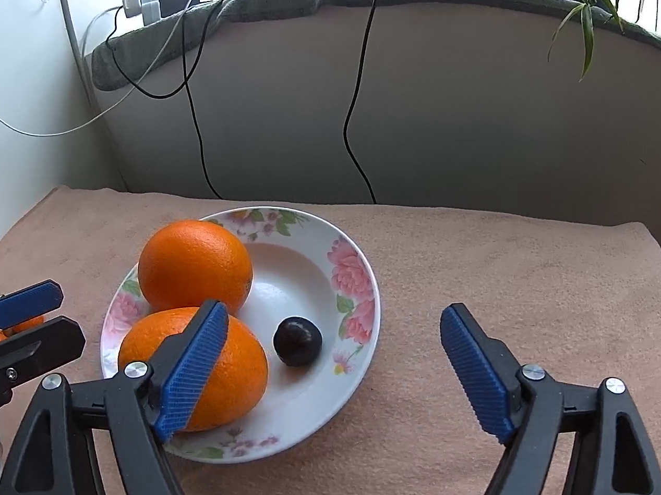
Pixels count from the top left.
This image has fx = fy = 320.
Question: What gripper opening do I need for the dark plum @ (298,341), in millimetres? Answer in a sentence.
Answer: The dark plum @ (298,341) is approximately 28 mm in width.

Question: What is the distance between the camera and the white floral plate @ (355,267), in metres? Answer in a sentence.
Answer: The distance between the lens and the white floral plate @ (355,267) is 0.19 m.

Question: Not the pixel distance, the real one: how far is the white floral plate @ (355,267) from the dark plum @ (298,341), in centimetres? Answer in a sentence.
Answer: The distance from the white floral plate @ (355,267) to the dark plum @ (298,341) is 6 cm.

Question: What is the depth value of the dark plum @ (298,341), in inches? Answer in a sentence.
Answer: Along the camera's viewing axis, the dark plum @ (298,341) is 6 in out.

